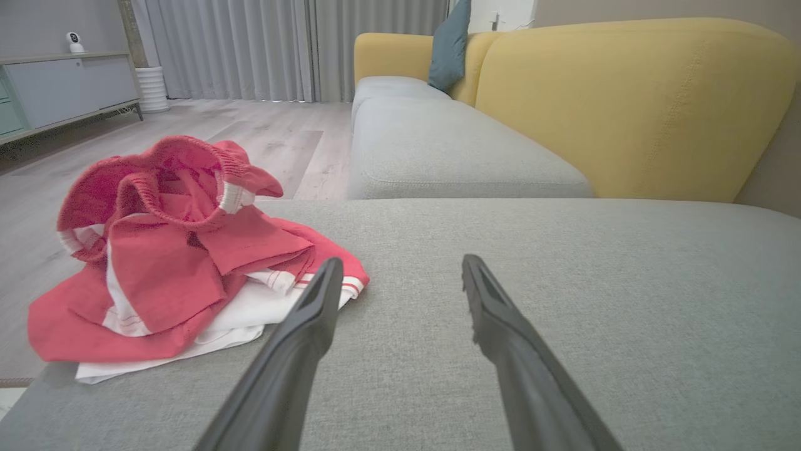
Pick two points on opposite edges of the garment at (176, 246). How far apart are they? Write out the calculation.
True span ≈ 15.5 cm
Edge pixels: (144, 152), (213, 351)
Span in pixels = √((213 − 144)² + (351 − 152)²) = 211 px
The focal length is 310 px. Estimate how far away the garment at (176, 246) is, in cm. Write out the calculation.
Depth = focal length × true span ÷ span in pixels = 310 × 15.5 ÷ 211 = 22.8 cm
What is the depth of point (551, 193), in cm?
68.2
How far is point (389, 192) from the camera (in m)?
0.641
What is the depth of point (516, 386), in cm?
6.6
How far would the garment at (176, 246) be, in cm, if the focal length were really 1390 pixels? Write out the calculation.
Depth = focal length × true span ÷ span in pixels = 1390 × 15.5 ÷ 211 = 102.1 cm
